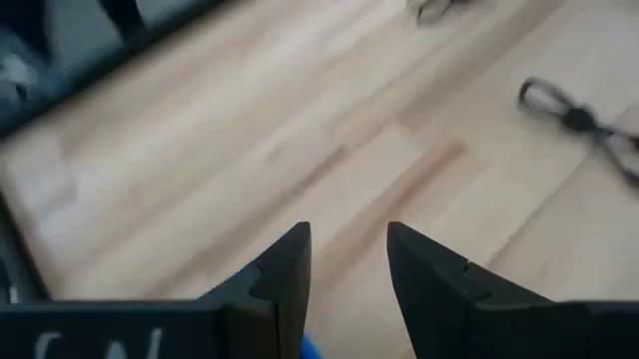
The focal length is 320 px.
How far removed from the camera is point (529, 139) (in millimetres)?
278

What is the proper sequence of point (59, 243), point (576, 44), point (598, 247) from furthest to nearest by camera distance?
point (576, 44) → point (59, 243) → point (598, 247)

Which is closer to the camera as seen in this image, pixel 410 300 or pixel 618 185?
pixel 410 300

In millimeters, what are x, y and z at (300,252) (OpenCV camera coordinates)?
(-6, 17, 81)

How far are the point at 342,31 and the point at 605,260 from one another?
12.24 inches

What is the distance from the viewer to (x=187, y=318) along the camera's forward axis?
3.5 cm

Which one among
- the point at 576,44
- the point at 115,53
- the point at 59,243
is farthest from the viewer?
the point at 115,53

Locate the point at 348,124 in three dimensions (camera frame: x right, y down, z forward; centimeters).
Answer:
(2.5, -5.4, 29.9)

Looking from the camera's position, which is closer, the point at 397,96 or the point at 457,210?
the point at 457,210

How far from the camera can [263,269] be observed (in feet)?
0.231

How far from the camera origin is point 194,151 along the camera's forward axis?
299 millimetres

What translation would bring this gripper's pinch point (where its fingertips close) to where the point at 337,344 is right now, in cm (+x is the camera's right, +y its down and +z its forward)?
(0.1, 9.3, 11.3)

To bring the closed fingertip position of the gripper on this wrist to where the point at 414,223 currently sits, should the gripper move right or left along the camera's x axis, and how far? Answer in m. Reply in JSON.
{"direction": "right", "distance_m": 0.063}

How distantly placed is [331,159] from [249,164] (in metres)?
0.074

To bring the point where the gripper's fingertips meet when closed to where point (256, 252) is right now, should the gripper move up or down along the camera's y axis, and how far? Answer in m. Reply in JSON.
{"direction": "down", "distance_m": 0.036}

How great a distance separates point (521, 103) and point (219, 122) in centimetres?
28.2

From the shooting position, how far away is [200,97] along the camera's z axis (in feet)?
1.067

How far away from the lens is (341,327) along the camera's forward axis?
0.227 meters

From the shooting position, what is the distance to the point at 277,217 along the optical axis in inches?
10.44

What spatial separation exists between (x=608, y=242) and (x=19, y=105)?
530mm

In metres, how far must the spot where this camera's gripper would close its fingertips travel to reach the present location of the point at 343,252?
0.144

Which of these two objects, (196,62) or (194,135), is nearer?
(194,135)

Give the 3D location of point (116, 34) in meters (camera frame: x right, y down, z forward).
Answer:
(-0.230, -0.166, 0.358)

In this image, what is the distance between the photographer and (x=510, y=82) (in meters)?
0.305

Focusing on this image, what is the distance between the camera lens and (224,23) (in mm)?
370

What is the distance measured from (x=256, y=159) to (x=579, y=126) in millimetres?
279

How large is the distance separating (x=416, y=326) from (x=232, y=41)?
0.357 m
